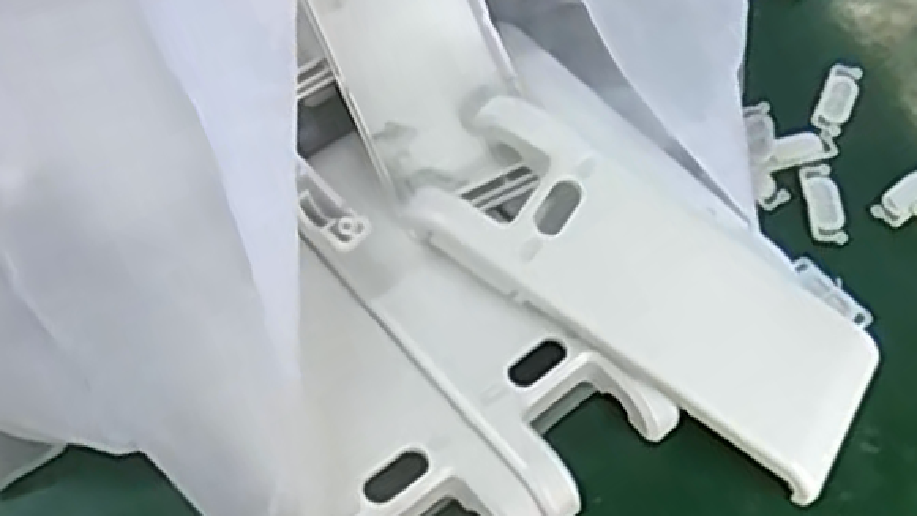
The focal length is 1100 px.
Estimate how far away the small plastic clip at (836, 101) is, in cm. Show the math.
Opposite edges: (854, 66), (826, 138)
Real span ≈ 2.1 cm
Span in pixels = sqrt((854 - 826)^2 + (138 - 66)^2) = 77 px
Depth = focal length * real span / span in pixels = 1100 * 2.1 / 77 = 30.0 cm
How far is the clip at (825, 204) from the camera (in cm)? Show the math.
Opposite edges: (815, 164), (832, 244)
Real span ≈ 2.1 cm
Span in pixels = sqrt((832 - 815)^2 + (244 - 164)^2) = 82 px
Depth = focal length * real span / span in pixels = 1100 * 2.1 / 82 = 28.2 cm
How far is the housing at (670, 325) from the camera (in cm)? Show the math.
Opposite edges: (419, 186), (829, 475)
Real span ≈ 10.9 cm
Span in pixels = sqrt((829 - 419)^2 + (475 - 186)^2) = 502 px
Depth = focal length * real span / span in pixels = 1100 * 10.9 / 502 = 23.9 cm
